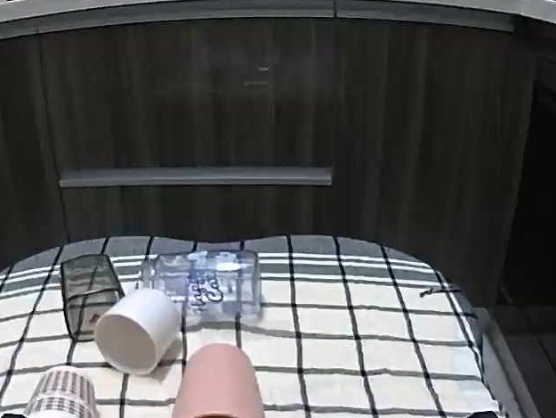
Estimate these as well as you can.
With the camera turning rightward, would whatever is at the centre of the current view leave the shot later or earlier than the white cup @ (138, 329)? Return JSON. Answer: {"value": "later"}
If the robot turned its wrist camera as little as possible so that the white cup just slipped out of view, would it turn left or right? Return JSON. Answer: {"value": "right"}
